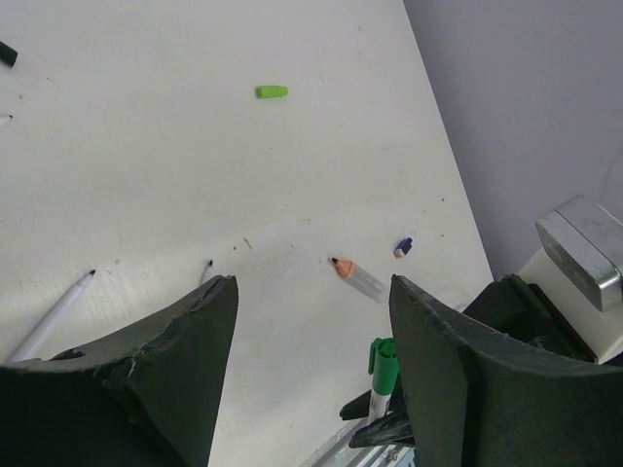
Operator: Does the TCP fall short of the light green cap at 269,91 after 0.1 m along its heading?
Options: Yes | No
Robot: Yes
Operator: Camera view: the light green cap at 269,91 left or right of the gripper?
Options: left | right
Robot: left
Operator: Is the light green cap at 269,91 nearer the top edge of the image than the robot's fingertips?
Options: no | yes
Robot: yes
